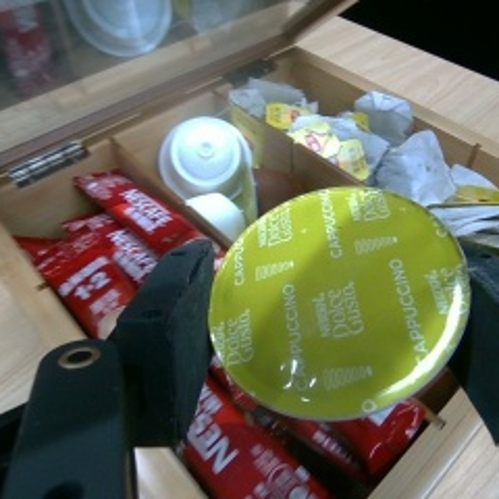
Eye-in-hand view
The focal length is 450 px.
**Teleop here, how wide is the yellow-green coffee capsule so I can set the jaws?
A. 22 mm
B. 45 mm
C. 11 mm
D. 95 mm**
B

**I'd like the distance from the camera to the red sachets.
A. 51 mm
B. 96 mm
C. 336 mm
D. 180 mm**
D

**Kindly provide the distance between the white pods at (x=204, y=156) and the yellow-green coffee capsule at (x=339, y=287).
A. 96 mm
B. 174 mm**
B

**Who's farther from the camera here, the yellow-green coffee capsule or the tea bags?
A. the yellow-green coffee capsule
B. the tea bags**
B

